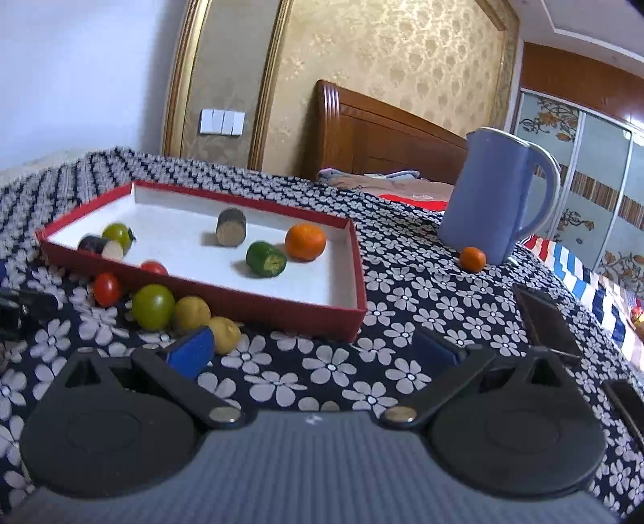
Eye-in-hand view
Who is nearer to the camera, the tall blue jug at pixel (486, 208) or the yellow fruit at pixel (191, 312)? the yellow fruit
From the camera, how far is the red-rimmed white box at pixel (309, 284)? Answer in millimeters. 293 mm
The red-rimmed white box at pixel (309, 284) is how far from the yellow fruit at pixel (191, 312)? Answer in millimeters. 128 mm
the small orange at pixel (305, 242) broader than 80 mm no
